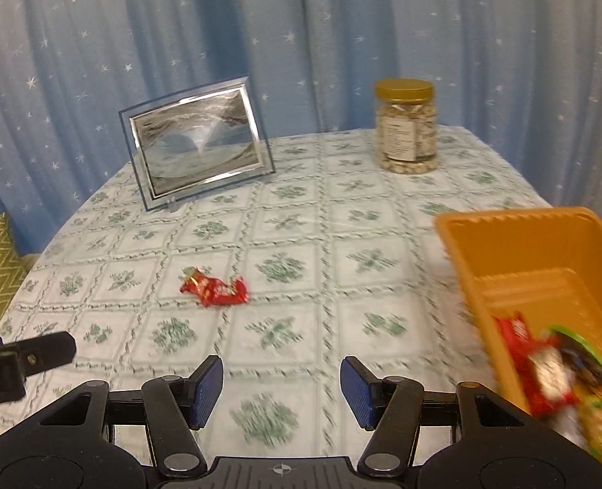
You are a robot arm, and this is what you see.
* **more distant: the orange bin near 526,249 or the gold lid near 405,90:** the gold lid
* **straight-line distance point 147,401 to the gold lid near 405,90:** 0.50 meters
* **point 51,377 vs point 147,401 nearer:** point 147,401
* **dist the orange bin near 526,249 to point 126,311:** 0.44 meters
* **point 190,341 z distance from camera:** 0.30 meters
* **less depth (point 234,308 vs point 314,403):** point 314,403
* **d_depth(point 126,311, point 438,228):** 0.05 meters
